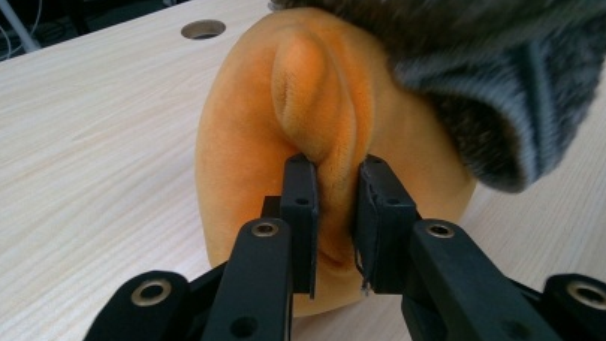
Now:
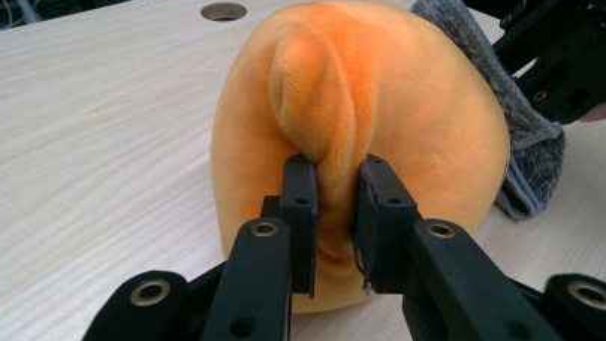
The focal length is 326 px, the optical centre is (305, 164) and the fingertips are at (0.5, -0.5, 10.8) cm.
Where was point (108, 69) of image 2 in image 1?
[92, 95]
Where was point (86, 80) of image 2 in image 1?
[71, 107]
